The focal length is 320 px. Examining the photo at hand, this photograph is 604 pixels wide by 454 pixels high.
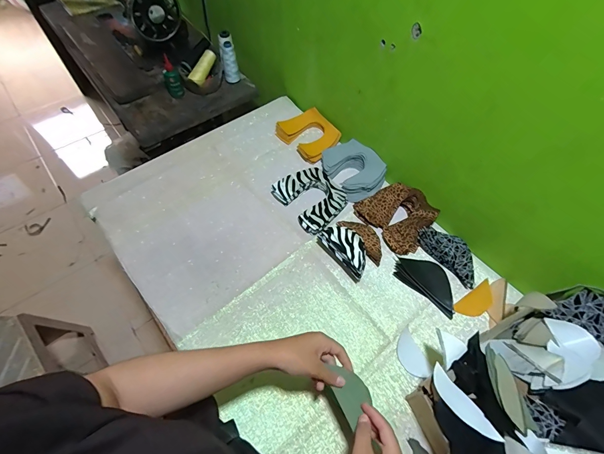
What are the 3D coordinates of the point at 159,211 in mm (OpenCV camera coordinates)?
(-333, -35, 735)

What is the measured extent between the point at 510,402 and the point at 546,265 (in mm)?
275

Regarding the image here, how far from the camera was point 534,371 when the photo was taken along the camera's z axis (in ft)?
1.616

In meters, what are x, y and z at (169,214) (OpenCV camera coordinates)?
(-0.309, -0.029, 0.737)

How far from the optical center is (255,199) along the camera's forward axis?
76.2 centimetres

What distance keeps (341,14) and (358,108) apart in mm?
189

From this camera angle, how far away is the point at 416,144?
681 mm

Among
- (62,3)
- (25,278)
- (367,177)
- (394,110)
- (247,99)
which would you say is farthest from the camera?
(25,278)

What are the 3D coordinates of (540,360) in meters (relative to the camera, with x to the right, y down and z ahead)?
(0.380, 0.212, 0.504)

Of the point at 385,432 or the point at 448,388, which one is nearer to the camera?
the point at 385,432

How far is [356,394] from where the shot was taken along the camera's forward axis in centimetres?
46.4

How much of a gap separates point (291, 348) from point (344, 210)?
0.386 metres

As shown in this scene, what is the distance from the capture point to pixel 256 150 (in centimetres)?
84.0

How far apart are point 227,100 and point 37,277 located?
45.68 inches

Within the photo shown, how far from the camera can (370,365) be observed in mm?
575

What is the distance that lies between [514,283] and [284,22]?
82.1 centimetres

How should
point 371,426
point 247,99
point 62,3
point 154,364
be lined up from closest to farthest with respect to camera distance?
point 154,364
point 371,426
point 247,99
point 62,3

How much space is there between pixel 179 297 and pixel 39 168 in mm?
1735

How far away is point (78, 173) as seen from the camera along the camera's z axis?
6.792 feet

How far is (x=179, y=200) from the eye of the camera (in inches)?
29.71

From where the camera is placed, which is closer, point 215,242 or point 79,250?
point 215,242

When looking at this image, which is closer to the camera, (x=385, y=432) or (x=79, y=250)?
(x=385, y=432)

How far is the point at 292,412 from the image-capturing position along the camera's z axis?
1.738 ft
